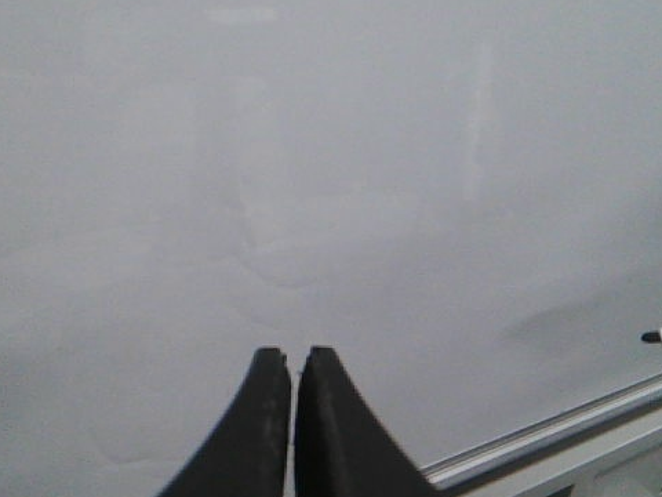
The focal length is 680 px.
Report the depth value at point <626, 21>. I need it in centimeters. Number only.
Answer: 27.4
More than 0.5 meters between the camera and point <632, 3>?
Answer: No
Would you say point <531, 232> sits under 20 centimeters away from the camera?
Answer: No
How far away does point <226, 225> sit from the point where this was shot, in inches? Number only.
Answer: 9.0
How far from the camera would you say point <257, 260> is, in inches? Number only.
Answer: 9.6
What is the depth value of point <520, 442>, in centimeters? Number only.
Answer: 41.0
